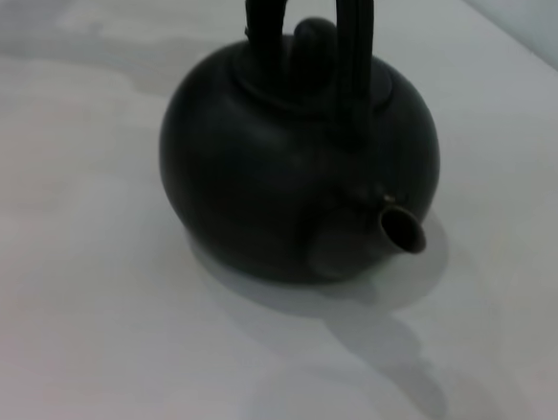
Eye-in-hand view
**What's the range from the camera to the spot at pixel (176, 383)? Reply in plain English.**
The distance from the camera to the spot at pixel (176, 383) is 23.1 centimeters.

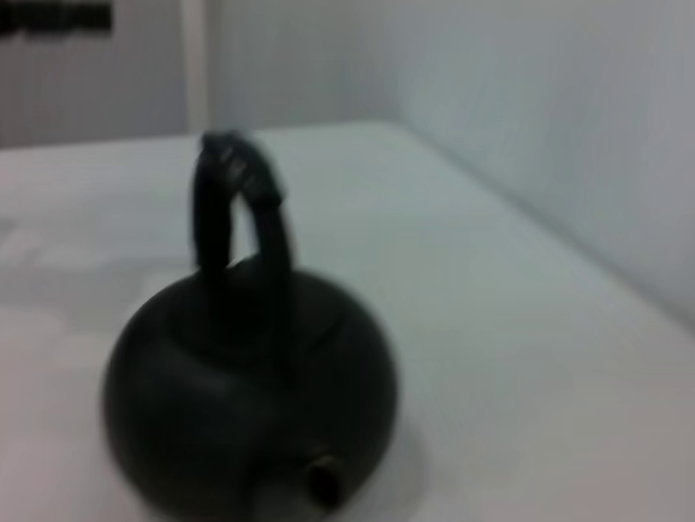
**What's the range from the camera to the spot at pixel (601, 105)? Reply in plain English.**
The distance from the camera to the spot at pixel (601, 105) is 51.2 centimeters.

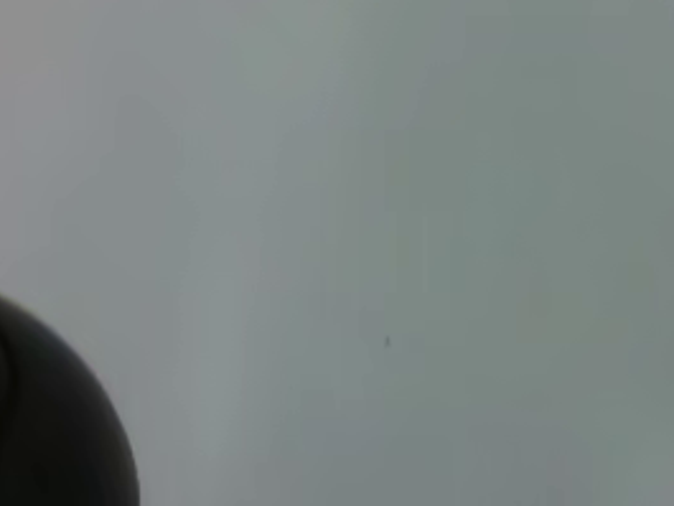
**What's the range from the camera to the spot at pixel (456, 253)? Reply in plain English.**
The distance from the camera to the spot at pixel (456, 253) is 49.6 centimeters.

